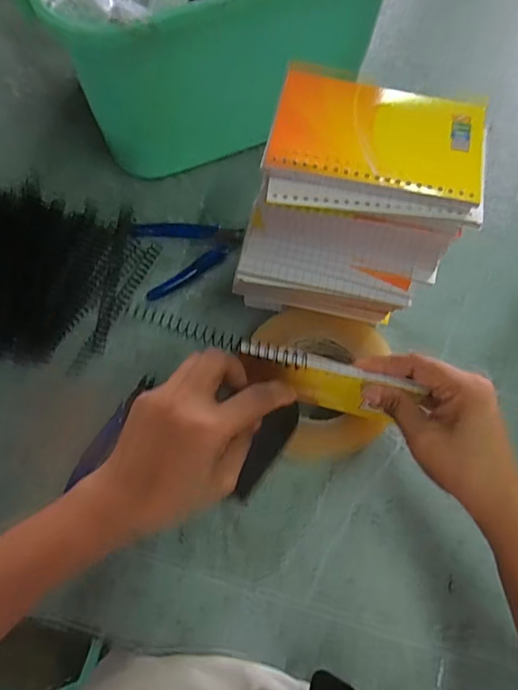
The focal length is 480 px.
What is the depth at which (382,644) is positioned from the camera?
0.38 metres

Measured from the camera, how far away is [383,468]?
0.42 metres

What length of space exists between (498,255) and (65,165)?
0.47 metres

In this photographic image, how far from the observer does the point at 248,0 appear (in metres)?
0.38

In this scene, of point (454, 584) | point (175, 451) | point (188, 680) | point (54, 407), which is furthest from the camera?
point (54, 407)

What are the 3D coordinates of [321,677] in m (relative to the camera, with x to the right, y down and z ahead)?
(0.043, 0.231, 0.335)

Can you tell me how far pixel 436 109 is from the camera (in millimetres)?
316

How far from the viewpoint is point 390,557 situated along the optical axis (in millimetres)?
399

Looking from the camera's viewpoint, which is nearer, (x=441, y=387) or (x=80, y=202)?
(x=441, y=387)

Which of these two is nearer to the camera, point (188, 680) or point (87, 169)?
point (188, 680)

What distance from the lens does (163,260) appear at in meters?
0.50

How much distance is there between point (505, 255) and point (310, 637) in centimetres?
40.4

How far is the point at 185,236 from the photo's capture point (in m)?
0.51

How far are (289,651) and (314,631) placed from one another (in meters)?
0.02

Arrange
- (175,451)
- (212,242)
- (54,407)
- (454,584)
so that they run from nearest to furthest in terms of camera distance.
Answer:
1. (175,451)
2. (454,584)
3. (54,407)
4. (212,242)

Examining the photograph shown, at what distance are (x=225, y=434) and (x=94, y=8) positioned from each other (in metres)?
0.35

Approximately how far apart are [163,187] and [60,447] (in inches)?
11.39

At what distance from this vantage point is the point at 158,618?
1.266 ft

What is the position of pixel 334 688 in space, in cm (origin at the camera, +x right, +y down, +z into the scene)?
(5.1, 23.3, 32.8)

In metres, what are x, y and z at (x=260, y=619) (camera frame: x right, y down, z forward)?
(0.001, 0.218, 0.384)

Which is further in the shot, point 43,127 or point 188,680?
point 43,127

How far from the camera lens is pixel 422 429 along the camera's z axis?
29.8cm

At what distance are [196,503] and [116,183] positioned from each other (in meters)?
0.38
